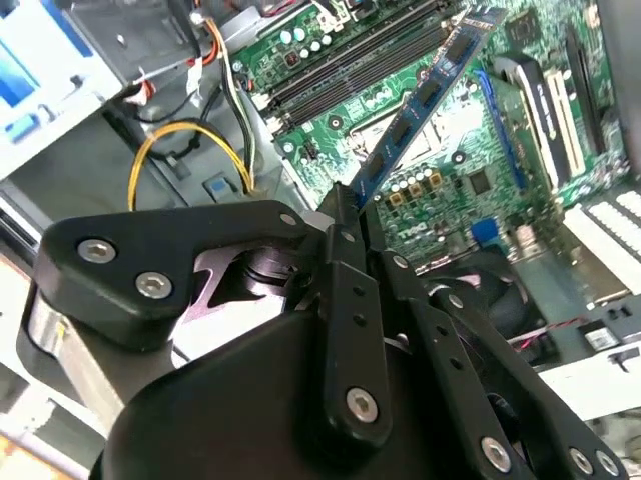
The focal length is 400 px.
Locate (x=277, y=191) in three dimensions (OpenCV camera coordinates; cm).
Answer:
(-3.6, -3.9, 34.2)

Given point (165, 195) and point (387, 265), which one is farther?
point (165, 195)

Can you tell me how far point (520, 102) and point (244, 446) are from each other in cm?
25.0

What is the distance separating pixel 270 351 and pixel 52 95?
15.8 centimetres

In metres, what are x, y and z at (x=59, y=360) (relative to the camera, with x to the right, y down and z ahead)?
(-0.052, 0.025, 0.078)

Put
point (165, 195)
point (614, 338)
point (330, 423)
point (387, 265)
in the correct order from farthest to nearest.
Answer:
point (165, 195)
point (614, 338)
point (387, 265)
point (330, 423)

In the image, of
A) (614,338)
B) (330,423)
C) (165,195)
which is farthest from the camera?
(165,195)

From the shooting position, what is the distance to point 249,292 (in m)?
0.11

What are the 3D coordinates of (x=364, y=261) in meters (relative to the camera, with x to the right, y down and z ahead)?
(0.013, 0.007, 0.118)

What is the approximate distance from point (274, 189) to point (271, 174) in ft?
0.06

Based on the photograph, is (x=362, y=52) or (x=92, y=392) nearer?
(x=92, y=392)

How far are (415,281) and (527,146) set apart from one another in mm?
192

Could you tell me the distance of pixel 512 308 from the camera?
0.841 feet

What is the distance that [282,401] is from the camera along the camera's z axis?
0.223 feet

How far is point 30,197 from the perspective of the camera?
0.22 metres

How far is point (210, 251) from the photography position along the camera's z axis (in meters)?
0.09

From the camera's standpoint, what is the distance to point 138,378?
0.226 ft

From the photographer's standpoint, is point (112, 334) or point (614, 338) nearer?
point (112, 334)

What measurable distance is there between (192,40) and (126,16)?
0.04 m

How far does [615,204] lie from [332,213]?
297mm

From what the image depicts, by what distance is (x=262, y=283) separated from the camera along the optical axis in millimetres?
114

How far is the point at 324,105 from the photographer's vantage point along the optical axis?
0.31 meters

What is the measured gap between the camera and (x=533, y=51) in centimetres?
28.2
